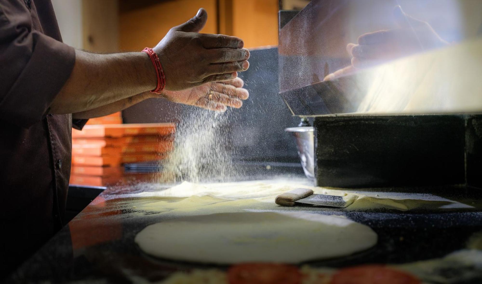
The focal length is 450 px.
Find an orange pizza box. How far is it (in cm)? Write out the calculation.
Pixel: (123, 130)
Endpoints: (71, 133), (175, 128)
Size in pixels = sqrt((175 - 71)**2 + (133 - 128)**2) = 104 px
True size ~ 30.6 cm
Distance = focal length * true size / size in pixels = 450 * 30.6 / 104 = 132.4 cm
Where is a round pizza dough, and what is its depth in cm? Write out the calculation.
Pixel: (254, 239)
Endpoints: (135, 241), (376, 237)
Size in pixels = sqrt((376 - 135)**2 + (241 - 237)**2) = 241 px
True size ~ 31.8 cm
Distance = focal length * true size / size in pixels = 450 * 31.8 / 241 = 59.4 cm
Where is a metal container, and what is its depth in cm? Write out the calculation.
Pixel: (305, 148)
Endpoints: (300, 126), (312, 179)
Size in pixels = sqrt((312 - 300)**2 + (179 - 126)**2) = 54 px
True size ~ 12.4 cm
Distance = focal length * true size / size in pixels = 450 * 12.4 / 54 = 103.3 cm
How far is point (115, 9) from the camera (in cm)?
176.6
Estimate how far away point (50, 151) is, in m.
0.76
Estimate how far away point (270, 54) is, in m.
1.24
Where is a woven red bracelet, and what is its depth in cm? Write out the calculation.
Pixel: (157, 70)
Endpoints: (150, 48), (161, 92)
Size in pixels = sqrt((161 - 150)**2 + (92 - 48)**2) = 45 px
True size ~ 7.4 cm
Distance = focal length * true size / size in pixels = 450 * 7.4 / 45 = 74.0 cm
